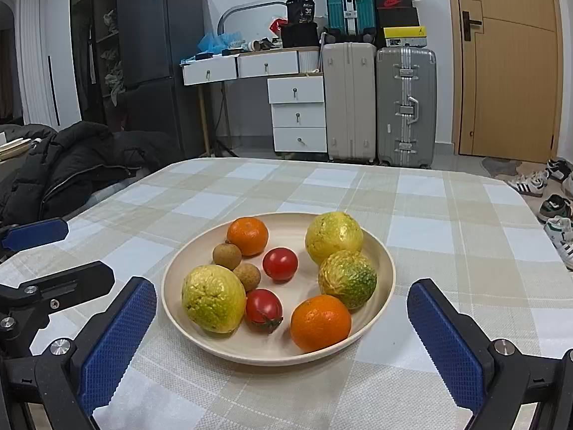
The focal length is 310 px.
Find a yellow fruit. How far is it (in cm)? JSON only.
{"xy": [335, 231], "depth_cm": 26.3}
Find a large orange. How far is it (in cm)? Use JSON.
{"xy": [321, 319], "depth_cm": 18.5}
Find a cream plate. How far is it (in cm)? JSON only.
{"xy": [243, 346], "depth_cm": 20.7}
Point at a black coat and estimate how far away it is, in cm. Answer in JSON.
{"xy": [77, 161], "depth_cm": 71.2}
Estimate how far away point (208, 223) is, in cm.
40.0
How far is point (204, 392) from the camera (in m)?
0.173
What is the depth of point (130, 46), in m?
2.038
